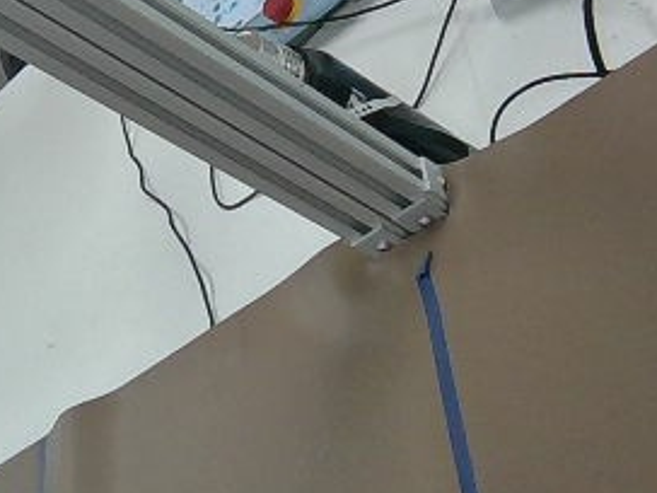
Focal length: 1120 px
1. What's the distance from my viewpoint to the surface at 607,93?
About 24.8 inches from the camera.
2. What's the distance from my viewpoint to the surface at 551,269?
About 24.1 inches from the camera.
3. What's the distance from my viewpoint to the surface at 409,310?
About 26.6 inches from the camera.
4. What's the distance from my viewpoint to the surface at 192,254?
About 41.6 inches from the camera.
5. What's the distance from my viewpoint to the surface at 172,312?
About 41.1 inches from the camera.
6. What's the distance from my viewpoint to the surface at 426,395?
About 25.3 inches from the camera.
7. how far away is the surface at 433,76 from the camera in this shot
I'd say 35.4 inches.
